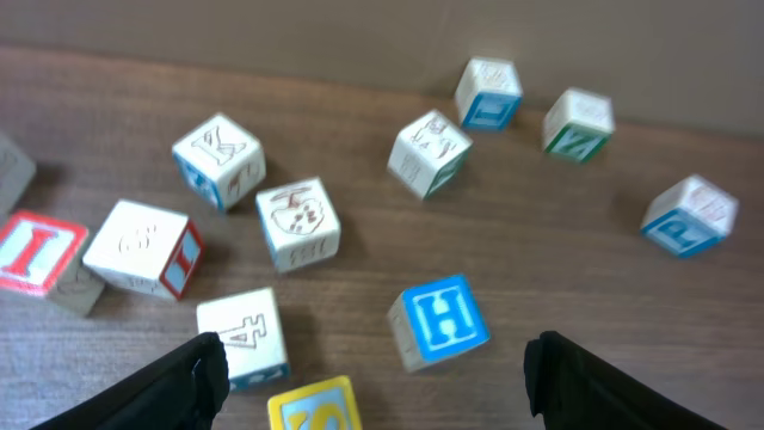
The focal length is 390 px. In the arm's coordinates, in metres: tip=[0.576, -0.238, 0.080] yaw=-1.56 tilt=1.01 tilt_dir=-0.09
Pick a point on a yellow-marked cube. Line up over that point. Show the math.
Yellow-marked cube: at (316, 406)
Where the gripper would land: (353, 385)
Error right in the image ≈ -0.013 m
Error up in the image ≈ -0.007 m
Image right, in the arm's axes = (cos(yaw), sin(yaw)) = (cos(-1.56), sin(-1.56)) = (0.011, -1.000)
Image up, in the arm's axes = (-sin(yaw), cos(yaw)) = (1.000, 0.011)
Move = error right × image right + error up × image up = -0.013 × (0.011, -1.000) + (-0.007) × (1.000, 0.011) = (-0.007, 0.013) m
Target = tip + move = (0.576, -0.238) + (-0.007, 0.013) = (0.569, -0.225) m
Length of the move = √((-0.007)² + 0.013²) = 0.015 m
Lined up before moving (within 0.02 m)? 0.015 < 0.02, so yes
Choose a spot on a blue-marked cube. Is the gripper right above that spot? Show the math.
Blue-marked cube: at (490, 90)
Where the gripper would land: (353, 385)
Error right in the image ≈ 0.075 m
Error up in the image ≈ 0.168 m
Image right, in the arm's axes = (cos(yaw), sin(yaw)) = (cos(-1.56), sin(-1.56)) = (0.011, -1.000)
Image up, in the arm's axes = (-sin(yaw), cos(yaw)) = (1.000, 0.011)
Move = error right × image right + error up × image up = 0.075 × (0.011, -1.000) + 0.168 × (1.000, 0.011) = (0.169, -0.073) m
Target = tip + move = (0.576, -0.238) + (0.169, -0.073) = (0.745, -0.311) m
Length of the move = √(0.169² + (-0.073)²) = 0.184 m
Lined up (within 0.02 m)? 0.184 ≥ 0.02, so no
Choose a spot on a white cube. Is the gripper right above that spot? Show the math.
White cube: at (219, 154)
Where the gripper would land: (353, 385)
Error right in the image ≈ -0.069 m
Error up in the image ≈ 0.099 m
Image right, in the arm's axes = (cos(yaw), sin(yaw)) = (cos(-1.56), sin(-1.56)) = (0.011, -1.000)
Image up, in the arm's axes = (-sin(yaw), cos(yaw)) = (1.000, 0.011)
Move = error right × image right + error up × image up = -0.069 × (0.011, -1.000) + 0.099 × (1.000, 0.011) = (0.098, 0.070) m
Target = tip + move = (0.576, -0.238) + (0.098, 0.070) = (0.674, -0.168) m
Length of the move = √(0.098² + 0.070²) = 0.120 m
Lined up (within 0.02 m)? 0.120 ≥ 0.02, so no
